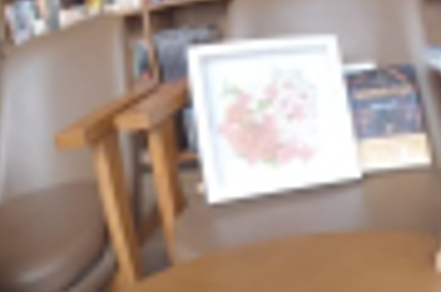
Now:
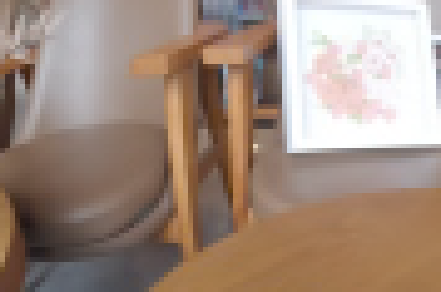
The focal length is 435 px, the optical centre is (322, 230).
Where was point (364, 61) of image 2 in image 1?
[275, 105]
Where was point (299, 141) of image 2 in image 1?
[217, 191]
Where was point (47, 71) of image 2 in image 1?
[7, 139]
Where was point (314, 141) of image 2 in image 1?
[231, 189]
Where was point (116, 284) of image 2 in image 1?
out of view
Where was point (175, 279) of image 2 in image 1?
out of view
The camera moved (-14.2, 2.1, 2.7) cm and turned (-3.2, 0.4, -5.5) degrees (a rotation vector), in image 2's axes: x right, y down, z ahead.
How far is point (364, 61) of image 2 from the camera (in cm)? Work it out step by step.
Same point in image 1: (275, 105)
Lens distortion: too large to triangulate
Depth by eye ≈ 73.4 cm
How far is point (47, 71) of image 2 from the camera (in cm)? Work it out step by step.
Same point in image 1: (7, 139)
Lens distortion: too large to triangulate
Depth by eye ≈ 87.3 cm
